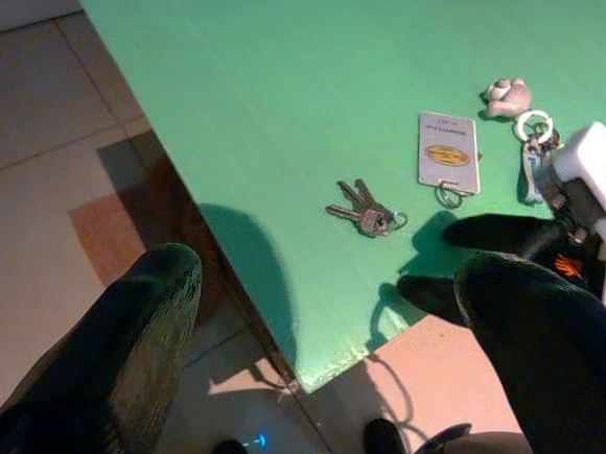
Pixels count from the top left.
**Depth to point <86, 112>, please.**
about 91.4 centimetres

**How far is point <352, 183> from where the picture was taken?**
about 32.2 centimetres

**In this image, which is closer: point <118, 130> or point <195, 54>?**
point <195, 54>

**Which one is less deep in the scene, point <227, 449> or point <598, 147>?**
point <598, 147>

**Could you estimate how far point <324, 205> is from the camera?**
about 30.9 centimetres

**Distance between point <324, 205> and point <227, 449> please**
about 55.1 centimetres

